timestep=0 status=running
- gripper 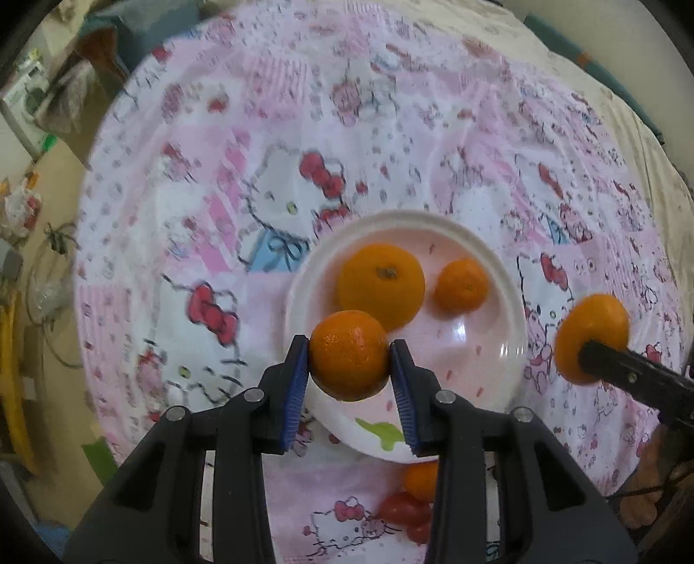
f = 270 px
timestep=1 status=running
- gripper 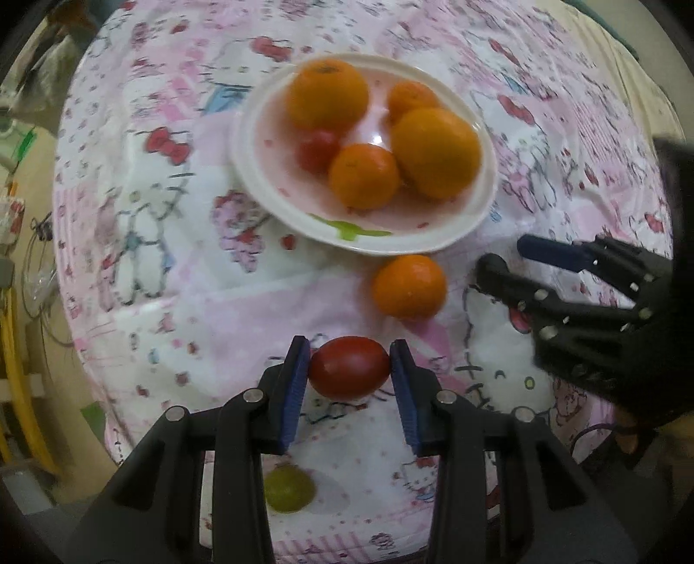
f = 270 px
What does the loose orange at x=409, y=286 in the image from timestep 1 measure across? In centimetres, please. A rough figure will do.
Looks like 4 centimeters.
